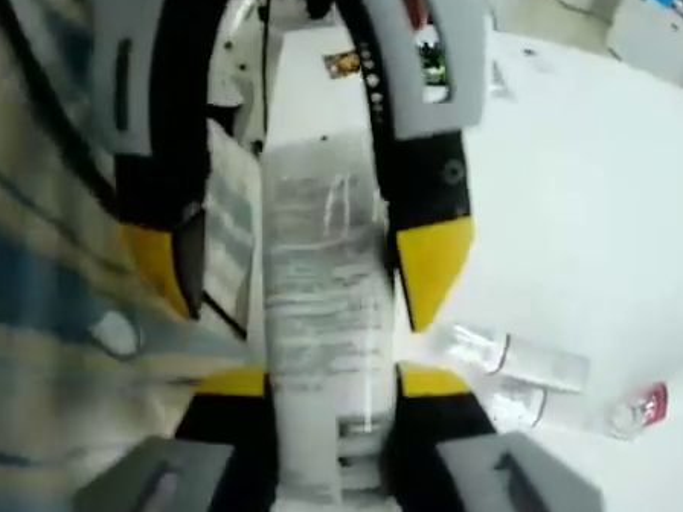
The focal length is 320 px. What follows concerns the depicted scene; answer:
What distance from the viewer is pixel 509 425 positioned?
0.179m

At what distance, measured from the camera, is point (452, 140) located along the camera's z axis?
0.217 feet

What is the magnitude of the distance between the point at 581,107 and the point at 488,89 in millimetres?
149

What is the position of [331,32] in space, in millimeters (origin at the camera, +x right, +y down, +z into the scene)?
(-13, -315, 373)

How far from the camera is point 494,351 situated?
7.29 inches

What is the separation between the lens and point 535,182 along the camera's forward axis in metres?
0.261

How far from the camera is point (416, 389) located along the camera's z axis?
8.8 cm

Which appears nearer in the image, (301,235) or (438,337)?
(301,235)

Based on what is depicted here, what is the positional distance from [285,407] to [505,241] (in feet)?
0.740

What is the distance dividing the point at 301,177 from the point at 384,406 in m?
0.076

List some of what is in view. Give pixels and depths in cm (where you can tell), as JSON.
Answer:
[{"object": "white table", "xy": [610, 211], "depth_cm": 24.4}, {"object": "tube", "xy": [328, 241], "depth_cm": 9.7}, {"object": "red cap", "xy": [648, 404]}]

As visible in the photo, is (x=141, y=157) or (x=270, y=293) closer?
(x=141, y=157)

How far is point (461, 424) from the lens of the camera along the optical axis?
0.227 ft

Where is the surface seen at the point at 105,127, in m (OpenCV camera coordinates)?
(-0.064, -0.033, 0.064)

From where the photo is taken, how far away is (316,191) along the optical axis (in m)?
0.103

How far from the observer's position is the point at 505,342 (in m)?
0.187

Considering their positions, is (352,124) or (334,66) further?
(334,66)

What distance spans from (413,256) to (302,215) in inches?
1.53
